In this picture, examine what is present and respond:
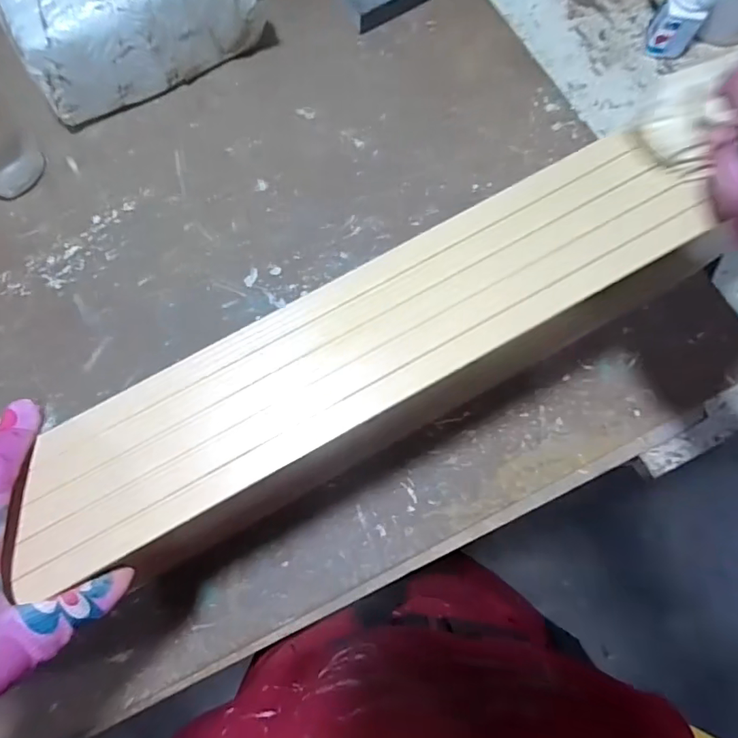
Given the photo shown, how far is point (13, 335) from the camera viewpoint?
0.448 m

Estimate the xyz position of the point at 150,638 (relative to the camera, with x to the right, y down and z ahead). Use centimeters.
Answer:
(-18.2, 22.5, 38.8)

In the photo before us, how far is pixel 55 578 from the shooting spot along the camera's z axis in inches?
8.51

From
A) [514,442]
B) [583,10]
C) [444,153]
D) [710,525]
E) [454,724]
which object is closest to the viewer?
[454,724]

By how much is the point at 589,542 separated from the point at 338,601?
119.0 centimetres

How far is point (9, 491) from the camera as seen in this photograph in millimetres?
215

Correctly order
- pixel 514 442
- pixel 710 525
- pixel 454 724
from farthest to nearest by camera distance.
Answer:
pixel 710 525, pixel 514 442, pixel 454 724

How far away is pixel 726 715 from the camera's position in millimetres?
1189

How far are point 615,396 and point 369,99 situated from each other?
1.305 ft

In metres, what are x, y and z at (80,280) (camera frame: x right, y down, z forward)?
(-0.291, -0.089, 0.475)

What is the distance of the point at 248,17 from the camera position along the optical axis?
0.518m

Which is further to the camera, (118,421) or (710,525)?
(710,525)

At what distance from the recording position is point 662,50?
2.010ft

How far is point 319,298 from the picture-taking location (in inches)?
10.48

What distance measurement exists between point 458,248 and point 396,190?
0.919ft

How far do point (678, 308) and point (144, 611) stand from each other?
55.5 centimetres

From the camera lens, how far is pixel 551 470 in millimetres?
450

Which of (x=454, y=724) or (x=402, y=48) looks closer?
(x=454, y=724)

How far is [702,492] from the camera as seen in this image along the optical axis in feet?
4.571

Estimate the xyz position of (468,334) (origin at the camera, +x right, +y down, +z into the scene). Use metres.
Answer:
(0.050, -0.017, 0.264)

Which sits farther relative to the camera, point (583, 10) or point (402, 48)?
point (583, 10)

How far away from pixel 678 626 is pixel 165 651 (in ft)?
4.415

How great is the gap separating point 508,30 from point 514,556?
1241mm
